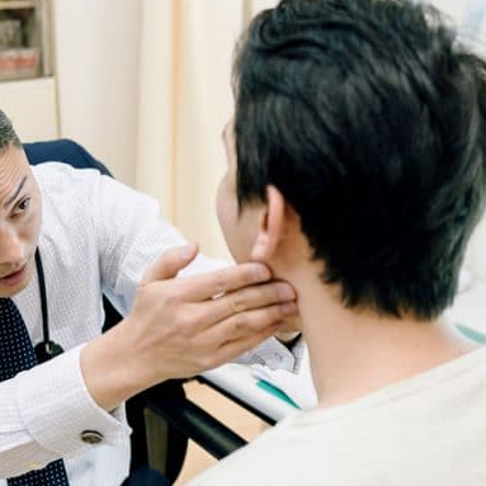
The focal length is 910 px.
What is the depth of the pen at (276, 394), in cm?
151.9
